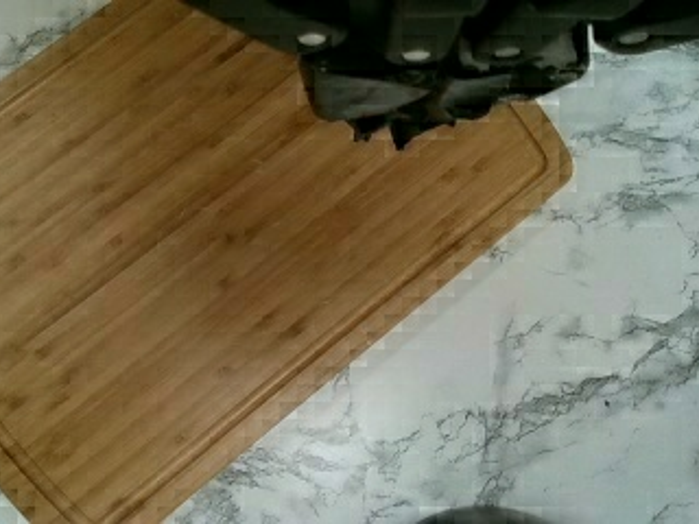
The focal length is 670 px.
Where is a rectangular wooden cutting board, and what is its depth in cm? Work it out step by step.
Location: (206, 263)
Endpoints: (61, 38), (330, 374)
Apparent span = √((330 - 61)² + (374 - 38)²) = 430 px
Physical span ≈ 29.6 cm
Distance from the camera = focal length × physical span / apparent span = 670 × 29.6 / 430 = 46.1 cm
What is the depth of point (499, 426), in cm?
42.4
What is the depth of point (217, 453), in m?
0.42
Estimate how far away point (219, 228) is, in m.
0.44
